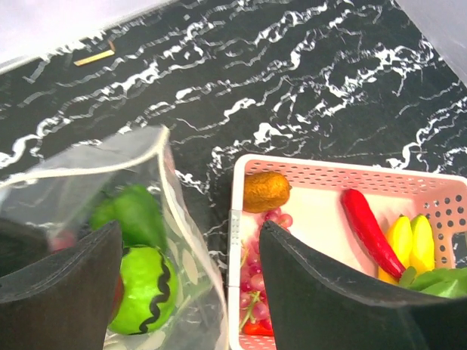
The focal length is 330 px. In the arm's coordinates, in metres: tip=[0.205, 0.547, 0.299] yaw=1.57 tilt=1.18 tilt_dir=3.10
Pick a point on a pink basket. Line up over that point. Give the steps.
Pink basket: pixel (410, 193)
Spot straight below the gripper: (170, 265)
Gap right in the image: about 0.325 m
Gap up in the image: about 0.090 m
Image right, in the arm's axes = (cos(yaw), sin(yaw)) = (cos(1.57), sin(1.57)) = (0.001, 1.000)
Image up, in the arm's axes = (-sin(yaw), cos(yaw)) = (-1.000, 0.001)
Move = gap right * image right + gap up * image up = 0.325 * (0.001, 1.000) + 0.090 * (-1.000, 0.001) = (-0.090, 0.325) m
Goal = tip + move = (0.205, 0.547) + (-0.090, 0.325) = (0.115, 0.872) m
Length of the move = sqrt((-0.090)^2 + 0.325^2) = 0.337 m
Lined up before moving (within 0.02 m)? 0.337 >= 0.02, so no
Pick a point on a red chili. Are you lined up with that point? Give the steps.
Red chili: pixel (361, 218)
Spot straight below the gripper: (170, 265)
Gap right in the image: about 0.240 m
Gap up in the image: about 0.052 m
Image right, in the arm's axes = (cos(yaw), sin(yaw)) = (cos(1.57), sin(1.57)) = (0.001, 1.000)
Image up, in the arm's axes = (-sin(yaw), cos(yaw)) = (-1.000, 0.001)
Move = gap right * image right + gap up * image up = 0.240 * (0.001, 1.000) + 0.052 * (-1.000, 0.001) = (-0.052, 0.240) m
Goal = tip + move = (0.205, 0.547) + (-0.052, 0.240) = (0.153, 0.787) m
Length of the move = sqrt((-0.052)^2 + 0.240^2) = 0.246 m
Lined up (within 0.02 m)? 0.246 >= 0.02, so no
